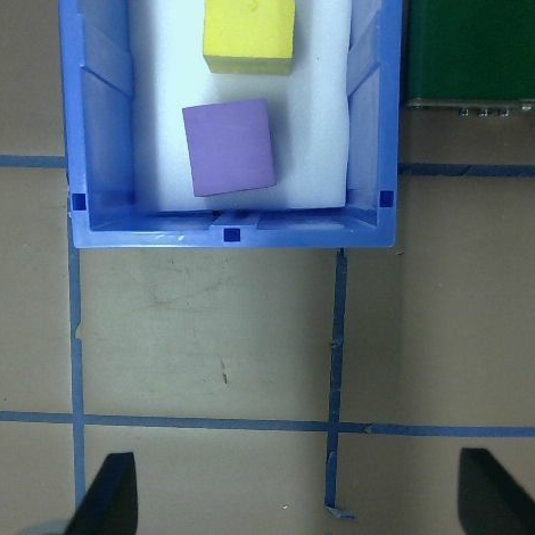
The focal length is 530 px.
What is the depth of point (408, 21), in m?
0.384
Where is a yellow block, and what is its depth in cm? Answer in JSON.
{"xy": [249, 35], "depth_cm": 35.0}
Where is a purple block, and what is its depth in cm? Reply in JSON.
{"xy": [228, 146], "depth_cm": 36.4}
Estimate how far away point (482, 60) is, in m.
0.368
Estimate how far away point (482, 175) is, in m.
0.447
